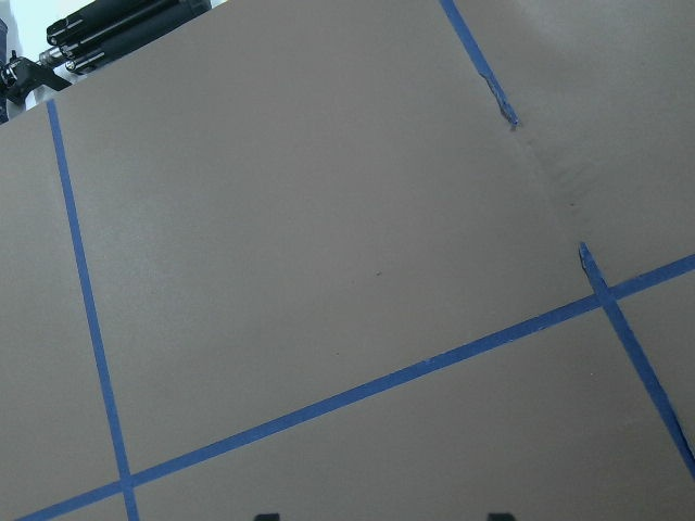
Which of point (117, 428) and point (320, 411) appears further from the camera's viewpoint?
point (117, 428)

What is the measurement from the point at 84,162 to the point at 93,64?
19.4cm

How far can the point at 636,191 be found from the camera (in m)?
0.367

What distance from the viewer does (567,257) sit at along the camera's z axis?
370 mm

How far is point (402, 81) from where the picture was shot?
1.429ft

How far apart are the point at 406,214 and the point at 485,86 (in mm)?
125

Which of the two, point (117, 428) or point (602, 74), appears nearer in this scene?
point (602, 74)

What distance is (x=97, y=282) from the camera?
1.551ft

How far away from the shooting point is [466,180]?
402mm

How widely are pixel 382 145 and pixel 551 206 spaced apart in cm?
14.4

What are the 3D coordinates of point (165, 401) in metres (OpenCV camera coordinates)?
(-0.155, 0.117, 0.429)

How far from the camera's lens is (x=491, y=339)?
37.2 centimetres

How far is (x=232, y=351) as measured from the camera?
0.423 m

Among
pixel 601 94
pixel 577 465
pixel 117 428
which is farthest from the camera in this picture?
pixel 117 428

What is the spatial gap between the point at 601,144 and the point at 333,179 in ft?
0.690

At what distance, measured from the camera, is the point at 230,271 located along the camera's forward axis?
0.439 m

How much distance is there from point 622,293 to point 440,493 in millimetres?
191

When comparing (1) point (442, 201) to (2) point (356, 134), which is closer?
(1) point (442, 201)

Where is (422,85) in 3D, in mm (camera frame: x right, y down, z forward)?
(64, -152, 430)

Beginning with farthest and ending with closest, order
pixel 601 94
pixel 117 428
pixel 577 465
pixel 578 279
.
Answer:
1. pixel 117 428
2. pixel 601 94
3. pixel 578 279
4. pixel 577 465

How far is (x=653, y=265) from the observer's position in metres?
0.354

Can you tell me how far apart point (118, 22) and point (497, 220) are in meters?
0.523

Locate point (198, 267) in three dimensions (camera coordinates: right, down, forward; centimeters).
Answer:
(-13.3, 0.4, 44.8)
